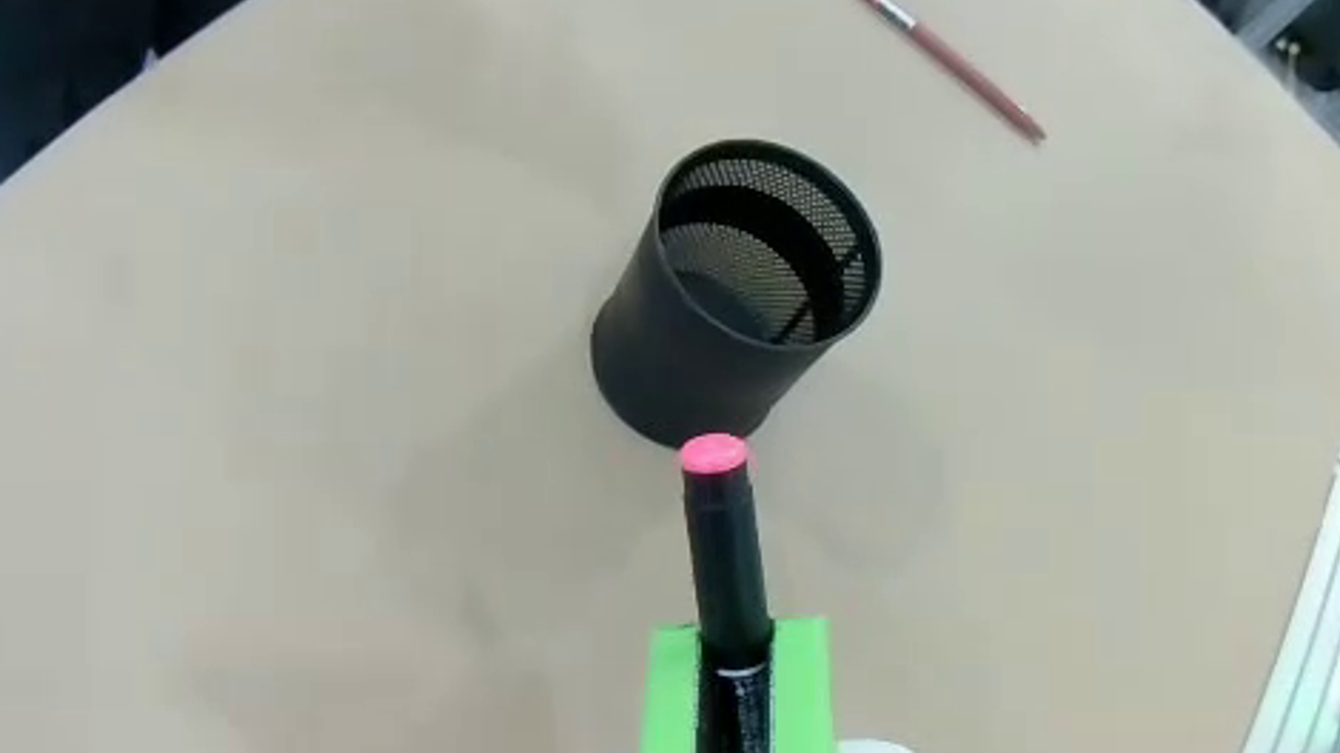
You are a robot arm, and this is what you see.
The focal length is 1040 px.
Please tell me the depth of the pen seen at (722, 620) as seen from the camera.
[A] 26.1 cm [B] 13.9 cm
B
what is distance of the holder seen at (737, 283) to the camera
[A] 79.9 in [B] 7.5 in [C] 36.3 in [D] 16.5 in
D
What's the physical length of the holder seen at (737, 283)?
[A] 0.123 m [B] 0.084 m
A
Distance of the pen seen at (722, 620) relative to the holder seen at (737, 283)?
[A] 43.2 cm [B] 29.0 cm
B
